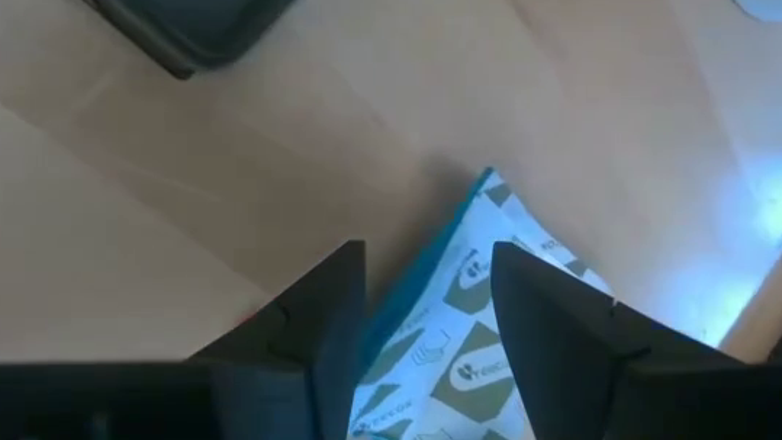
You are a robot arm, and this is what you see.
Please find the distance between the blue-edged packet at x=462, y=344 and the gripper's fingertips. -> Approx. 1.1 inches
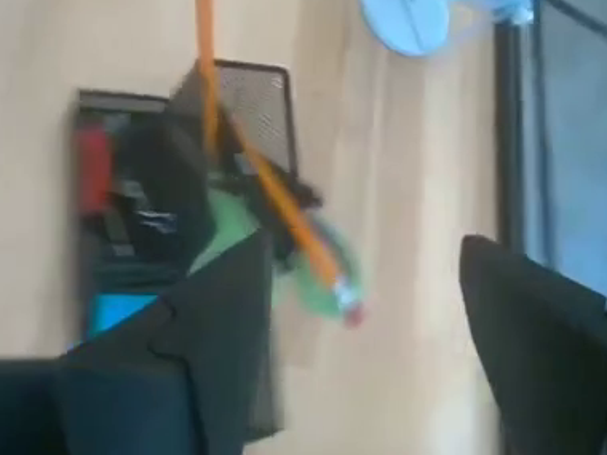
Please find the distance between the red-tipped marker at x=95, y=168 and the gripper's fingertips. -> Approx. 8.9 inches
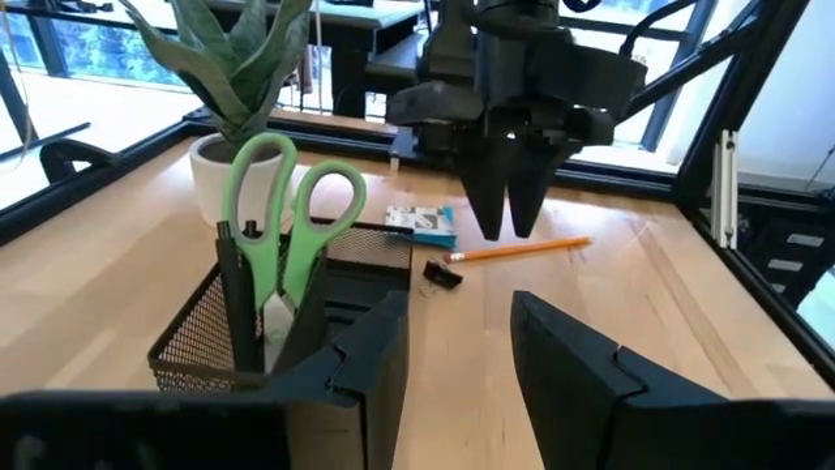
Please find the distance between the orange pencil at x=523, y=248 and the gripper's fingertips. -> Approx. 14.4 inches
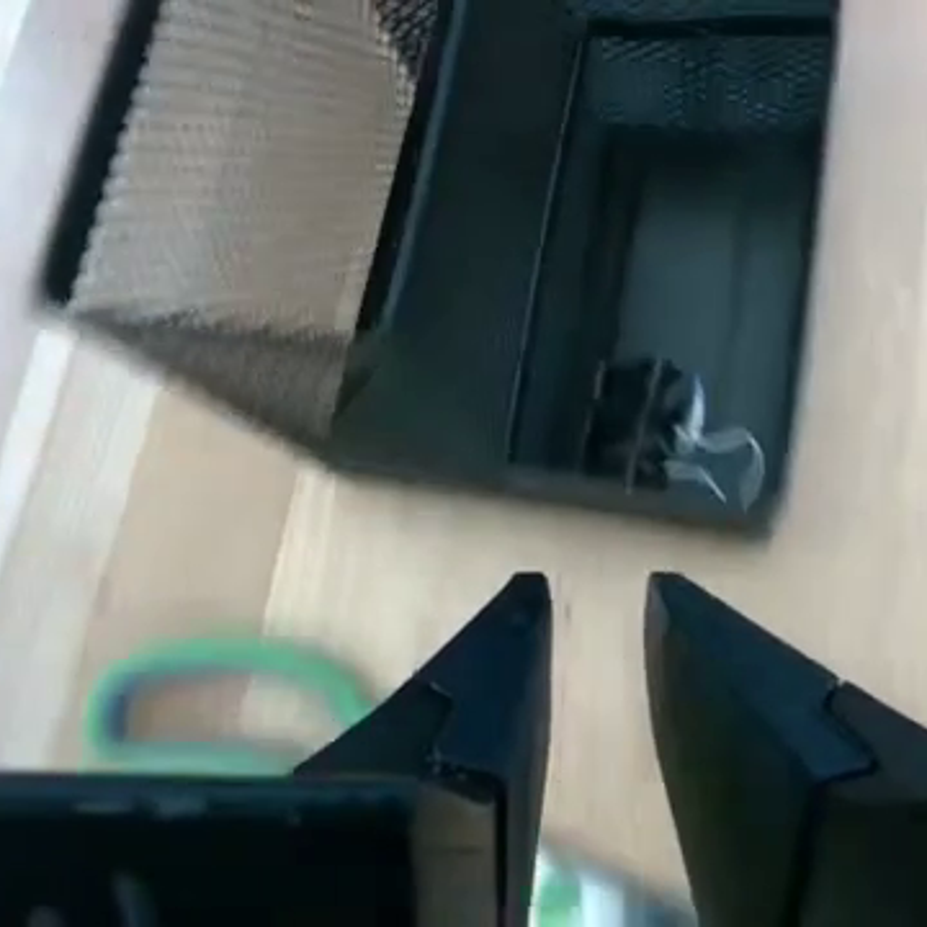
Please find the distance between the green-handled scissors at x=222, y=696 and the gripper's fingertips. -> Approx. 5.0 inches
